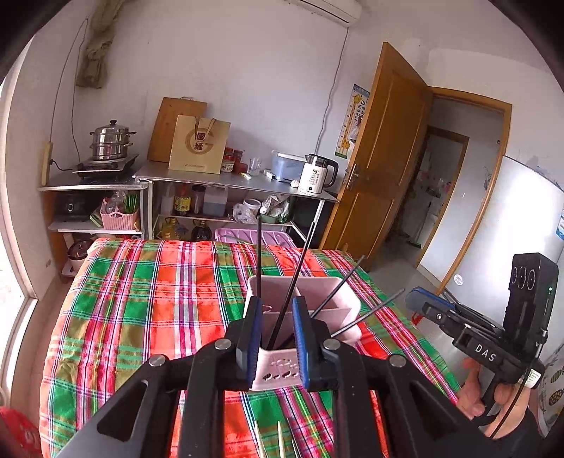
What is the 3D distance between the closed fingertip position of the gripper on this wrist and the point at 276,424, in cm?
22.2

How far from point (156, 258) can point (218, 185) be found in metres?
0.69

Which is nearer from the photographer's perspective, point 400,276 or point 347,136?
point 347,136

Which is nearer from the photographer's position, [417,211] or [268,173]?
[268,173]

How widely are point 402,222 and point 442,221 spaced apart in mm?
1028

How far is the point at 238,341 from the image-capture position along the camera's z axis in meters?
0.08

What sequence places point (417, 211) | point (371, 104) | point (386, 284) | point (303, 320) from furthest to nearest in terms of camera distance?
point (417, 211) > point (386, 284) > point (371, 104) > point (303, 320)

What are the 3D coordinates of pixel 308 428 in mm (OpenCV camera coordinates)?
(40, 251, 218)

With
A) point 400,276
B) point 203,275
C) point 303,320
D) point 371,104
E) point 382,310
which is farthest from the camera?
point 400,276

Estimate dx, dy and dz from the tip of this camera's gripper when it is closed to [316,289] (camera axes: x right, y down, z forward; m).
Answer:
(0.055, 0.029, 0.183)

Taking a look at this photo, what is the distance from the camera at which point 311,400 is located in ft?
0.85

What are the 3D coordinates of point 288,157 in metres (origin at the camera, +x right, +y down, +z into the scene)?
(0.058, -0.576, 1.321)

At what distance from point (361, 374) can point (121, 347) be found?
1.112ft

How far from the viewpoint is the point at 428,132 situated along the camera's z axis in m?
2.43

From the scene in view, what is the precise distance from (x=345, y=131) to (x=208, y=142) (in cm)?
115.0

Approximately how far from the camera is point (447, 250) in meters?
2.20

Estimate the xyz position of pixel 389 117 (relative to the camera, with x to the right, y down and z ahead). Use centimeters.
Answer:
(76.0, -89.5, 116.2)

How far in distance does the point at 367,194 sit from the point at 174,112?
4.768ft

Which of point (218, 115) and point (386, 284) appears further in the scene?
point (386, 284)

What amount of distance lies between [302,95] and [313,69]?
251mm

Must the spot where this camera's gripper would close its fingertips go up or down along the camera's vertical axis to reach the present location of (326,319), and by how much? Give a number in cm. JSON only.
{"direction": "down", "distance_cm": 6.6}

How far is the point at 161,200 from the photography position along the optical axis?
1.21 metres

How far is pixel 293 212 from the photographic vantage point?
1690mm

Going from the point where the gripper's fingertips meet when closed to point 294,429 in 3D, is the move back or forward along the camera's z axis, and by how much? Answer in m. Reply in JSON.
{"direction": "forward", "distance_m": 0.085}

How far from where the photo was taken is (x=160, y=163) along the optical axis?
3.710 ft

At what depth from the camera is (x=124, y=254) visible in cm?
41.2

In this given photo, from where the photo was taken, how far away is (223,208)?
143.9 centimetres
